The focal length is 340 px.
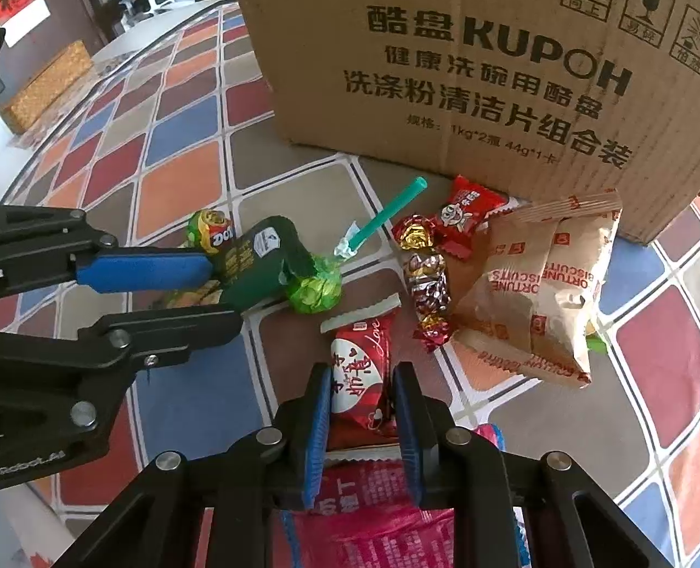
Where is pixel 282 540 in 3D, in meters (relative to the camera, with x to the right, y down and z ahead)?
(-0.028, 0.101, 0.103)

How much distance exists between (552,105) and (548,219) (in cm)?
4.6

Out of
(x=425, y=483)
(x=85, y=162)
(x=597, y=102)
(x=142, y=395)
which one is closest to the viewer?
(x=425, y=483)

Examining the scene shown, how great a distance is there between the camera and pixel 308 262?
0.426ft

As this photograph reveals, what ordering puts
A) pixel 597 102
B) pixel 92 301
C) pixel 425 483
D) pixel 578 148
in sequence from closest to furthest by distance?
pixel 425 483 → pixel 597 102 → pixel 578 148 → pixel 92 301

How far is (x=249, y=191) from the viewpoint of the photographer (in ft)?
0.614

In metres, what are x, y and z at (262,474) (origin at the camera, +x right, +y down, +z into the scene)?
(-0.020, 0.043, 0.066)

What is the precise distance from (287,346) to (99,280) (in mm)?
86

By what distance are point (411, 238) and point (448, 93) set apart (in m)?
0.066

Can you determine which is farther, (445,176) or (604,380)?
(445,176)

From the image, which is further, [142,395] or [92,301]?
[92,301]

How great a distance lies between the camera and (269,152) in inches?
7.92

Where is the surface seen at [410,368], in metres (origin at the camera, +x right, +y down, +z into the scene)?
(0.020, 0.028, 0.110)

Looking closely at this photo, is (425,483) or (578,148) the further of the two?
(578,148)

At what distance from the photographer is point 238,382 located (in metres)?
0.136

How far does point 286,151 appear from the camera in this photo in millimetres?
199

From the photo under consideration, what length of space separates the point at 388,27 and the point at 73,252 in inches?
5.99

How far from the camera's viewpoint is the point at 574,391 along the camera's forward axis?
0.374 ft

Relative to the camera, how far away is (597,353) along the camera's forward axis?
0.390 ft

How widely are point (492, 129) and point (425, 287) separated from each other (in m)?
0.076

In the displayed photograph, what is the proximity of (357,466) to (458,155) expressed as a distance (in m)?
0.143

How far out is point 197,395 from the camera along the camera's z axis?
136mm

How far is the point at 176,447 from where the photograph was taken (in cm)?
12.5
